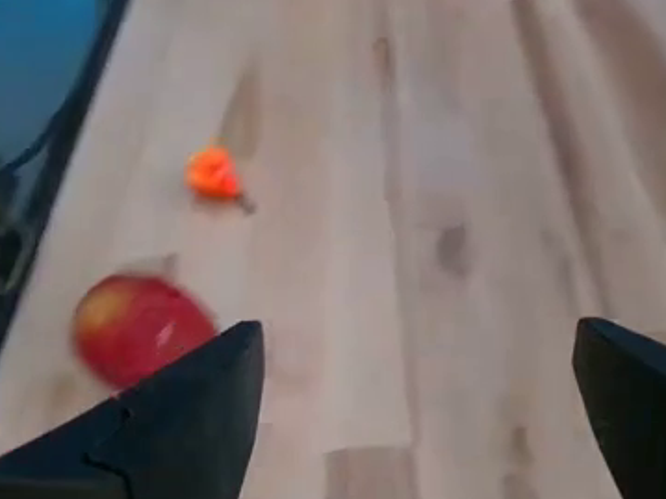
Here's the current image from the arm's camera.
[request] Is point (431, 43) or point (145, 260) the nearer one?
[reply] point (145, 260)
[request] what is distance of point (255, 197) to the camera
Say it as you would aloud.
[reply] thirty-seven centimetres
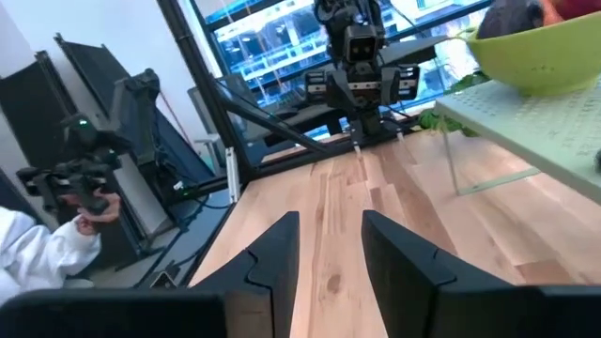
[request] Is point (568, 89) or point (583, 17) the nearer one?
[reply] point (583, 17)
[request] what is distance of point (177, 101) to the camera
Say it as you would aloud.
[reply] three hundred forty-four centimetres
